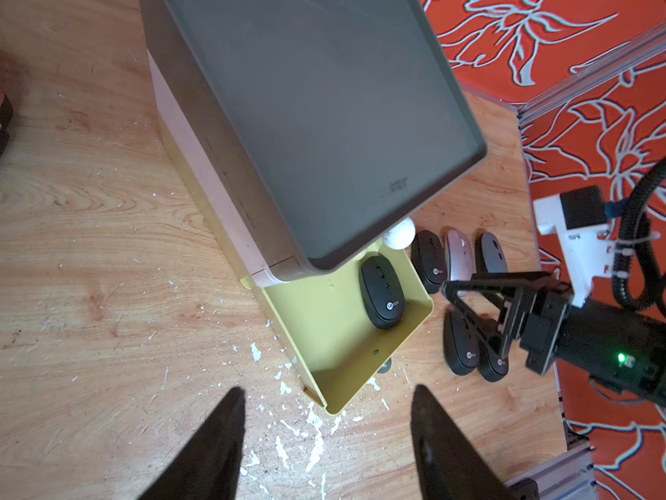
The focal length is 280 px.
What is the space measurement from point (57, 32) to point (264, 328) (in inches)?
14.94

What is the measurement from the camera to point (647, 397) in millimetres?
217

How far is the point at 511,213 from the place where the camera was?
62.9 centimetres

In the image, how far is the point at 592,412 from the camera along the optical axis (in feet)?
2.05

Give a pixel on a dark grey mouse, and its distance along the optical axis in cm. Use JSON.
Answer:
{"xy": [493, 257], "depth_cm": 52.9}

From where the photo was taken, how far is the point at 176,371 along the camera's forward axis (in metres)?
0.30

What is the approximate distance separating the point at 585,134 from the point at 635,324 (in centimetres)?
61.2

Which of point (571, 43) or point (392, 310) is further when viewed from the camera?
point (571, 43)

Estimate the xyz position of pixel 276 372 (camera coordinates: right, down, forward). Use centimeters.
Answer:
(-7.0, 13.9, 34.5)

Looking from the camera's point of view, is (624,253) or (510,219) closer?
(624,253)

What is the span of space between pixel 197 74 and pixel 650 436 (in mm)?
894

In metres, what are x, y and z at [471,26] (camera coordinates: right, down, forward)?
(0.257, -0.388, 0.513)

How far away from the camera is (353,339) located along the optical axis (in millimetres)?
400

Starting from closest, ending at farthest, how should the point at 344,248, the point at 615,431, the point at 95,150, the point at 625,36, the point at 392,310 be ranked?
the point at 344,248 → the point at 95,150 → the point at 392,310 → the point at 625,36 → the point at 615,431

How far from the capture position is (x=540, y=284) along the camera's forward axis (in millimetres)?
266

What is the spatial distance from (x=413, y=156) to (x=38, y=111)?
0.37 m

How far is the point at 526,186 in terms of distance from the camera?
677 millimetres

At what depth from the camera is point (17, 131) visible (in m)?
0.26
